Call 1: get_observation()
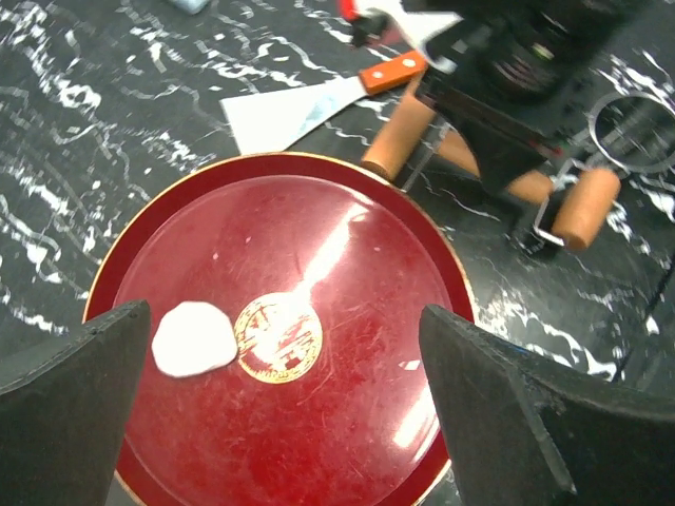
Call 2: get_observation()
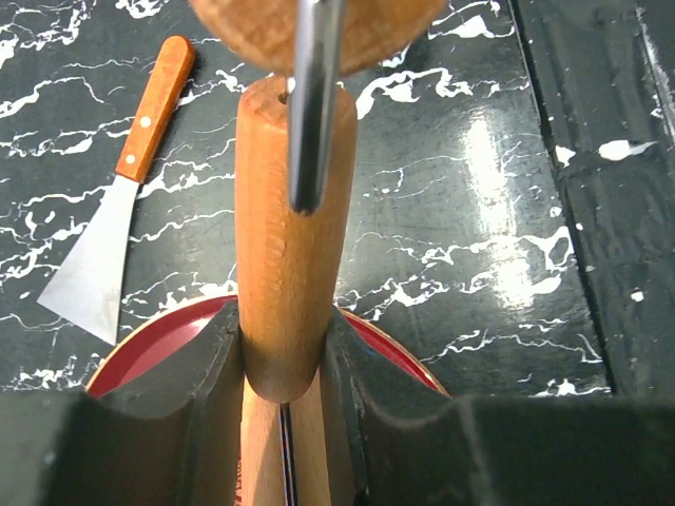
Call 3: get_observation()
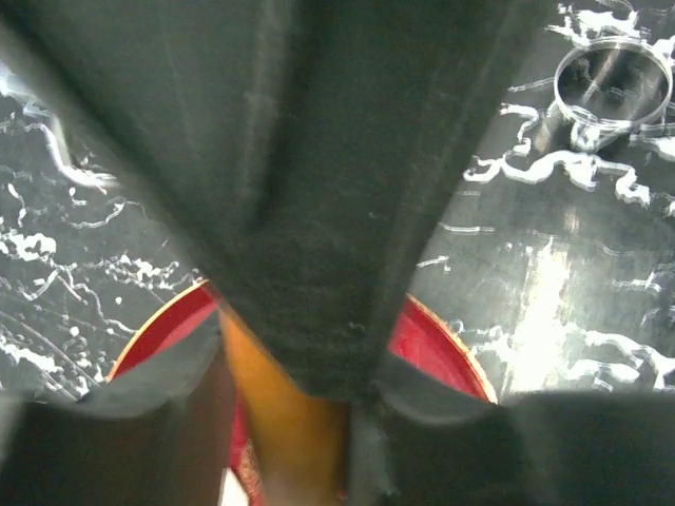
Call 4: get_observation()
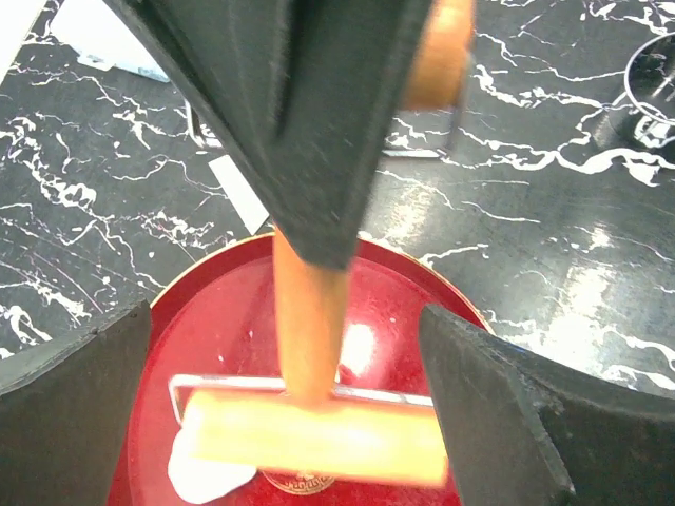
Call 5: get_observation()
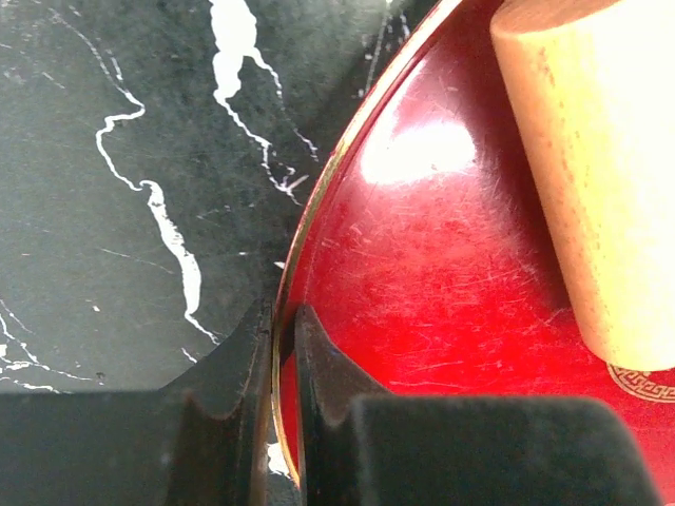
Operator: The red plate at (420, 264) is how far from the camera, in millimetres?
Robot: 145mm.
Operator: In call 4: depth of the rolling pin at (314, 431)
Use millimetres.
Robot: 171mm.
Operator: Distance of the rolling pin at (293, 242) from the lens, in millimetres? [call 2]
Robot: 86mm.
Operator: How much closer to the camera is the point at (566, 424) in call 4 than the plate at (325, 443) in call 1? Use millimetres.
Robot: 265mm.
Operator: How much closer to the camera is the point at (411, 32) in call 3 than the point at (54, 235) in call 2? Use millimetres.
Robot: 313mm.
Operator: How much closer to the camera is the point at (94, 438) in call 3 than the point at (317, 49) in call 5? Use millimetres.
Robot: 74mm.
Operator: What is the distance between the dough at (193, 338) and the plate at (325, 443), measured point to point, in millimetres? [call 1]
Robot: 127mm.
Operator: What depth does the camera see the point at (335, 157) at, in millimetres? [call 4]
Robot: 97mm.
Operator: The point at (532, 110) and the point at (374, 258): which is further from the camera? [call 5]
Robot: The point at (374, 258).
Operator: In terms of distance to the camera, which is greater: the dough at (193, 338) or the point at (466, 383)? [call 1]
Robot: The dough at (193, 338).
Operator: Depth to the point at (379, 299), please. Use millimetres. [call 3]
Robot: 63mm.
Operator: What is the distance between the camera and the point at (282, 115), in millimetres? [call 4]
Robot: 93mm.
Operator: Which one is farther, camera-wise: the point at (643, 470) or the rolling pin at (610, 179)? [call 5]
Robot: The rolling pin at (610, 179).
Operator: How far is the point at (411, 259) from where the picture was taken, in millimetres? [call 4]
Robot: 321mm.
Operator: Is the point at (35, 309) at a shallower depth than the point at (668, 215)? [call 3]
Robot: No.
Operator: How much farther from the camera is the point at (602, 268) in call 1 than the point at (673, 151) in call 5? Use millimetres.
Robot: 293mm.
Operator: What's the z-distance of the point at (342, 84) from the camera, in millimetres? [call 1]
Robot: 426mm.
